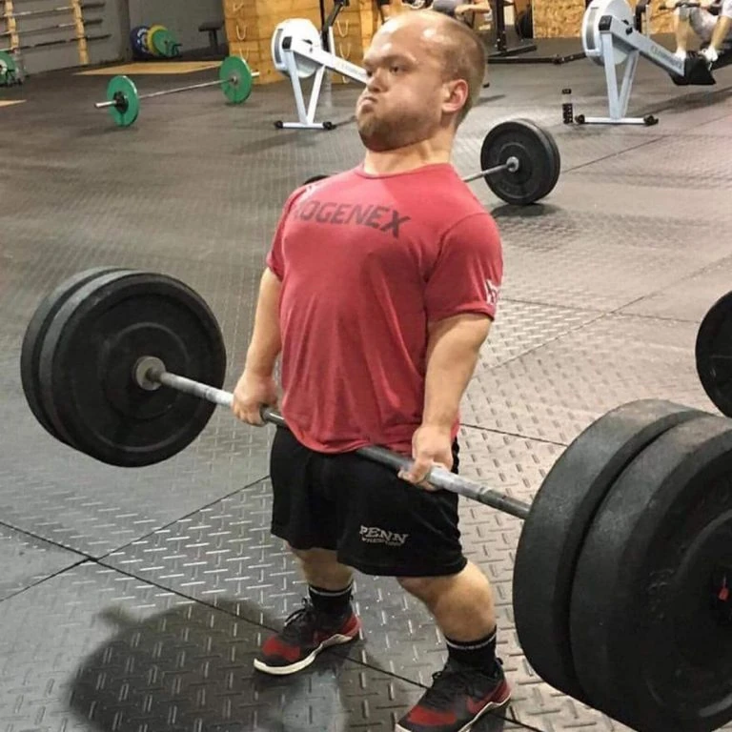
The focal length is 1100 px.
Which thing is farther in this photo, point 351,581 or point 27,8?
point 27,8

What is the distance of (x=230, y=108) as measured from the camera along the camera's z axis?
836 centimetres

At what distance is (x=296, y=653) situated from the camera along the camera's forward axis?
1.76 meters

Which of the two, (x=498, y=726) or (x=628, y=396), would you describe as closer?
(x=498, y=726)

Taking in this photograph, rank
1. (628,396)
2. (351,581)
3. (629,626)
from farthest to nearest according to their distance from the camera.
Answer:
(628,396)
(351,581)
(629,626)

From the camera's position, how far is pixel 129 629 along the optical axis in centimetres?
192

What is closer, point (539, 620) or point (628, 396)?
point (539, 620)

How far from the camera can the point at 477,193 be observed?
4.98 metres

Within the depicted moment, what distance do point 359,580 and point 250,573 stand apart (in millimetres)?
210

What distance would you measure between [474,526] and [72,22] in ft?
39.4

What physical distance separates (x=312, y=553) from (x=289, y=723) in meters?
0.25

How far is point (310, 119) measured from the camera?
7.07 metres

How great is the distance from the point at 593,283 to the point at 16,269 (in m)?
2.22

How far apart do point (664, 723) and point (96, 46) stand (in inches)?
511

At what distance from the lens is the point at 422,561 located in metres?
1.48

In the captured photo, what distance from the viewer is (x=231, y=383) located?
9.75ft

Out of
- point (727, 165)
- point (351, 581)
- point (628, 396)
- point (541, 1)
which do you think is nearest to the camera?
point (351, 581)

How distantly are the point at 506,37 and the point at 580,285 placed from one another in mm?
8260

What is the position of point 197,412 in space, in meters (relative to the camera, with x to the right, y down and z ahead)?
(-0.30, 0.08, 1.99)

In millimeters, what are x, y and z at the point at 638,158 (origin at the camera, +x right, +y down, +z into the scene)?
(1325, -1010, 5371)

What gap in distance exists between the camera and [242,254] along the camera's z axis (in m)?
4.22

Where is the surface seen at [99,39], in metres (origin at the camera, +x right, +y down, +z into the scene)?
(-3.14, -3.85, 13.01)

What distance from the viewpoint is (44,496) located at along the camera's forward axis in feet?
8.00
